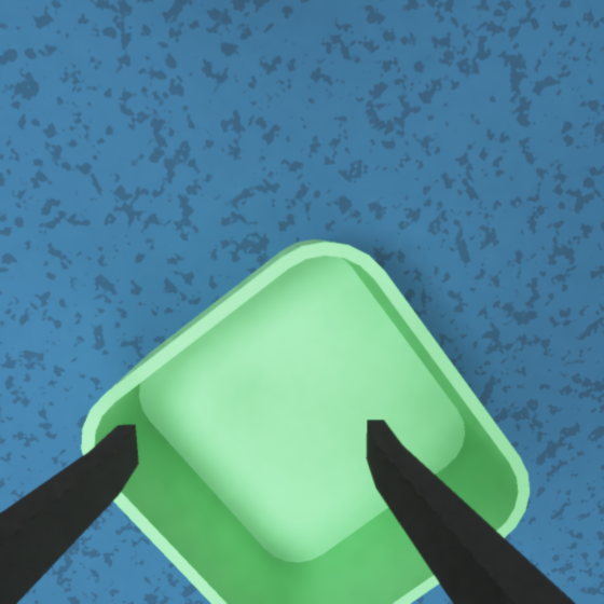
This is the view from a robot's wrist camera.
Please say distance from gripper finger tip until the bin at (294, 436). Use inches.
About 3.0 inches from the bin.
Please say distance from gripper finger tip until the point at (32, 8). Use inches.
About 8.0 inches from the point at (32, 8).
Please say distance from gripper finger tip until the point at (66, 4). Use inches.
About 7.8 inches from the point at (66, 4).
